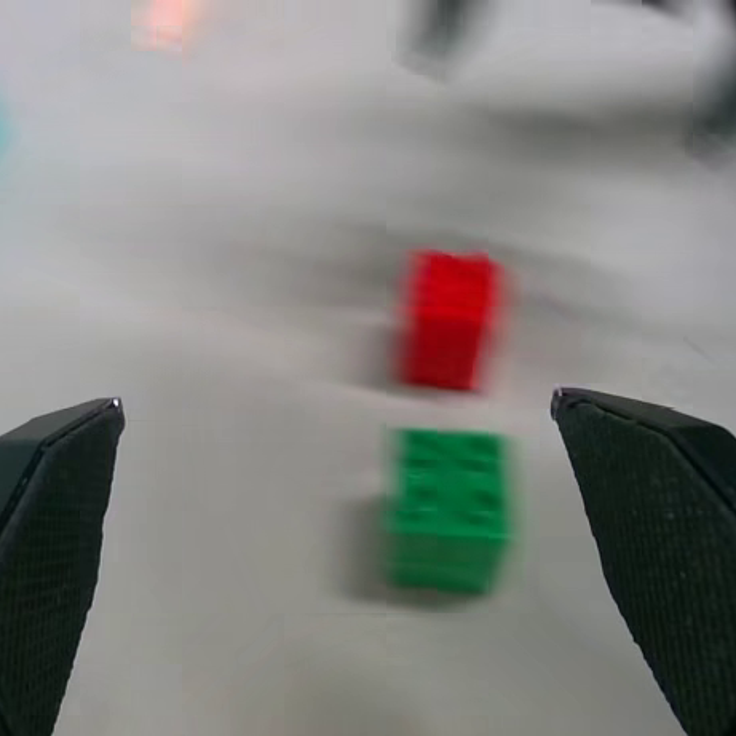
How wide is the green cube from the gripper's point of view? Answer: 29 mm.
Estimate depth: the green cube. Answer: 154 mm.
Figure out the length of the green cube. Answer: 45 mm.
